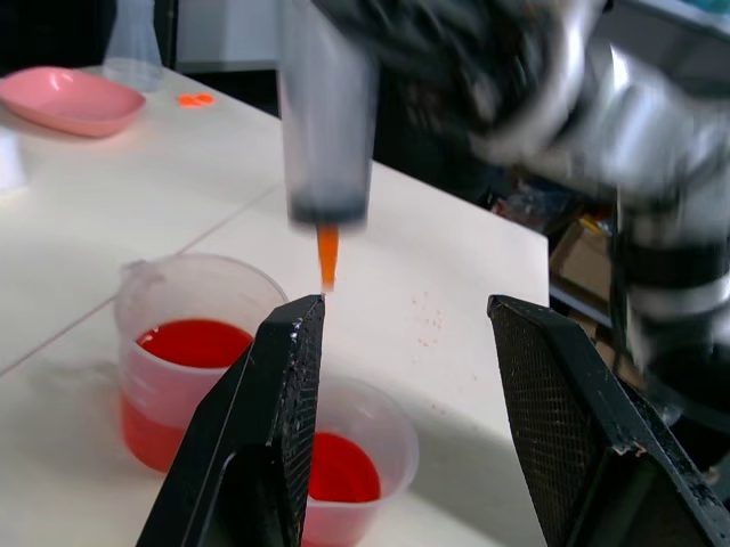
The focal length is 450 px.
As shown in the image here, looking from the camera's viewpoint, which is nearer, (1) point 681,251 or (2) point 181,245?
(1) point 681,251

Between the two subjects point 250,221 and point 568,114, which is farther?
point 250,221

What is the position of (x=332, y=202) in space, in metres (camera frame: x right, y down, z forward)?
(-0.013, -0.032, 0.198)

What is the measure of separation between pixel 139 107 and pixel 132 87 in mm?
125

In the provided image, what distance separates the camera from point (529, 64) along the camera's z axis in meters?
0.170

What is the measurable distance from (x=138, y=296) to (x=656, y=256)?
0.954 feet

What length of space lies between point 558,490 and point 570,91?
0.534 feet

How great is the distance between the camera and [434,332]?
0.454 metres

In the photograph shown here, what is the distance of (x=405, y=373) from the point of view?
399 millimetres

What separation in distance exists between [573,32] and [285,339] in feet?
0.542

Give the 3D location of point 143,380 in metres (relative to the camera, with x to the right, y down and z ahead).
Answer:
(-0.108, 0.052, 0.221)

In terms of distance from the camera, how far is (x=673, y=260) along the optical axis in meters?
0.241

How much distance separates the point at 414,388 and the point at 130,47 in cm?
63.9

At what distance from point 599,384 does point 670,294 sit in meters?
0.235

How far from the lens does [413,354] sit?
16.55 inches

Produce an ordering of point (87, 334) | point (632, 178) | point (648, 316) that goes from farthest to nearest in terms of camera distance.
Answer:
point (87, 334) → point (648, 316) → point (632, 178)

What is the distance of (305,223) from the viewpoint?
20.6 cm

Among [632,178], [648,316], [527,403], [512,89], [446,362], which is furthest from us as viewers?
[446,362]

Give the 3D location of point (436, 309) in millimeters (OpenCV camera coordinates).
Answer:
(79, 37, 484)

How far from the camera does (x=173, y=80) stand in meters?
0.754

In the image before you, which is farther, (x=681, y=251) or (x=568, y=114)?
(x=681, y=251)

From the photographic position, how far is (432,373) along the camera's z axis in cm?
41.0

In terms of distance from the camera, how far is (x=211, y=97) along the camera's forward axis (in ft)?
2.456
